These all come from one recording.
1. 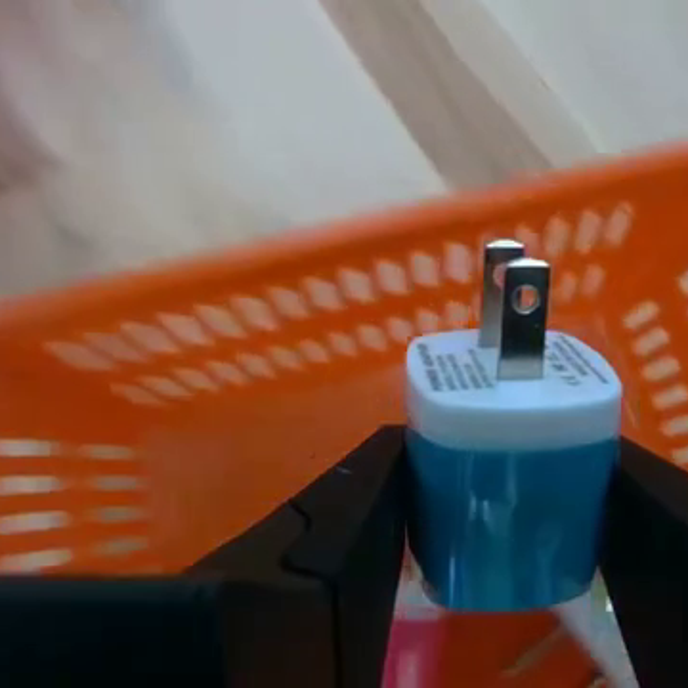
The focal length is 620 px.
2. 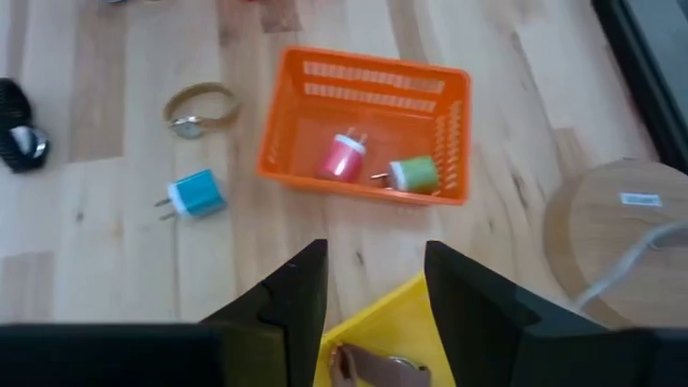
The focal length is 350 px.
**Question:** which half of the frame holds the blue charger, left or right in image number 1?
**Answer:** right

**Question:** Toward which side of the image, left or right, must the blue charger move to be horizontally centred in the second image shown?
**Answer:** right

